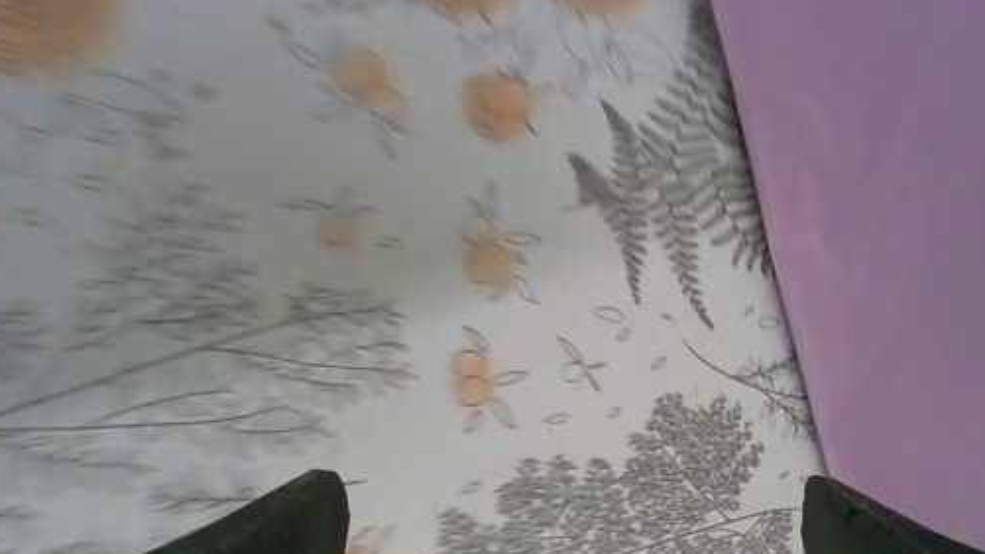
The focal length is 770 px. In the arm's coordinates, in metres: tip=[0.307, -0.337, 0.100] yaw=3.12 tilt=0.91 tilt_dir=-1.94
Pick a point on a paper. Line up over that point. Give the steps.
Paper: pixel (966, 215)
Spot straight below the gripper: (460, 448)
Error right in the picture ≈ 0.193 m
Error up in the picture ≈ 0.081 m
Picture right, in the arm's axes = (cos(yaw), sin(yaw)) = (cos(3.12), sin(3.12)) = (-1.000, 0.022)
Picture up, in the arm's axes = (-sin(yaw), cos(yaw)) = (-0.022, -1.000)
Move = error right * picture right + error up * picture up = 0.193 * (-1.000, 0.022) + 0.081 * (-0.022, -1.000) = (-0.195, -0.077) m
Target = tip + move = (0.307, -0.337) + (-0.195, -0.077) = (0.112, -0.414) m
Length of the move = sqrt((-0.195)^2 + (-0.077)^2) = 0.210 m
Lined up to begin with (within 0.02 m)? 0.210 >= 0.02, so no
